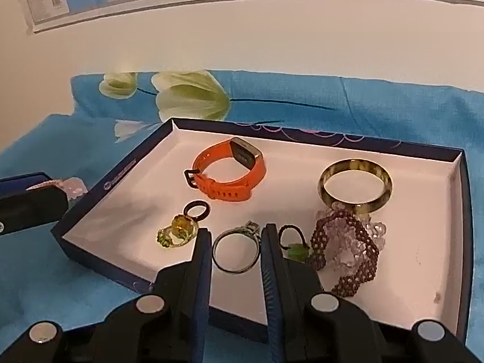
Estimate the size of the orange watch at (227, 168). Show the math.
Real size ≈ 6.2 cm
Edge pixels: (208, 197), (246, 141)
Apparent size = sqrt((246 - 208)^2 + (197 - 141)^2) = 68 px
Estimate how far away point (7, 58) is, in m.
0.706
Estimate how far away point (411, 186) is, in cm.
26.5
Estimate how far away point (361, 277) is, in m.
0.203
